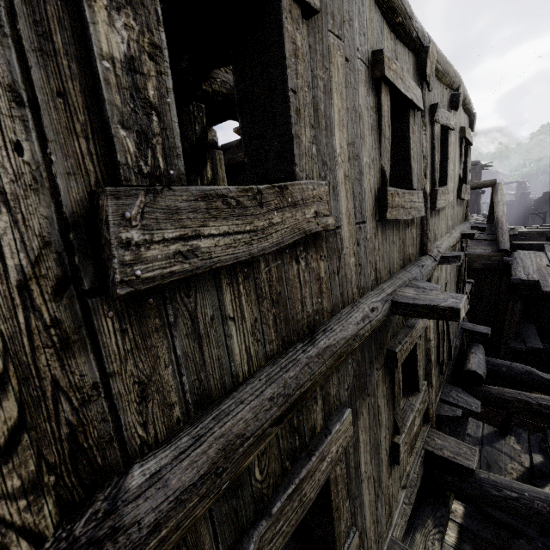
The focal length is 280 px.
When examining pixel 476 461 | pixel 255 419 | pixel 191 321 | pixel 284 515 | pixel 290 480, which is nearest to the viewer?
pixel 191 321

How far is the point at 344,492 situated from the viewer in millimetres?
2059

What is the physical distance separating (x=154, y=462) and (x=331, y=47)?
2431mm

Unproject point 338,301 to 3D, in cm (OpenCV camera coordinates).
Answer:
(46, 19, 199)

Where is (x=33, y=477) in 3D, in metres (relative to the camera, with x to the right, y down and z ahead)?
(-0.61, 0.51, 0.69)

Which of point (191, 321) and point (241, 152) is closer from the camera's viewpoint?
point (191, 321)

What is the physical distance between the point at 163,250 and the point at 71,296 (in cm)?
28

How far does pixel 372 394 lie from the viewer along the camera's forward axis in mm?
2594

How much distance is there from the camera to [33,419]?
2.33 ft

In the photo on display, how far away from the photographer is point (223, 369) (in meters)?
1.20

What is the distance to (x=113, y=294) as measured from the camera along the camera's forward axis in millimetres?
805

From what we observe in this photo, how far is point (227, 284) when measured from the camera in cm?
120

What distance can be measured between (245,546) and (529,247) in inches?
708

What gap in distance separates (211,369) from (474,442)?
31.7 ft

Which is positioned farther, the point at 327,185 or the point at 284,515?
the point at 327,185

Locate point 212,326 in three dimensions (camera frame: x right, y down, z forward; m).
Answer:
(-0.26, 0.22, 1.14)

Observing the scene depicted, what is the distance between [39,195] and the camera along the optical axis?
2.33 ft

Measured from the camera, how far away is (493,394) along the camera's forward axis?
211 inches

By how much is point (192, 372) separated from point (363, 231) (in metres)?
1.80

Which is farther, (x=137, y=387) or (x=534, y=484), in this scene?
(x=534, y=484)

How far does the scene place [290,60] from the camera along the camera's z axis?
1.42 m

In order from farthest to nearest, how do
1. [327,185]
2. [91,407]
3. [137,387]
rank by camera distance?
[327,185]
[137,387]
[91,407]

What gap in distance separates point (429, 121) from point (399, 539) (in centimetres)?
525
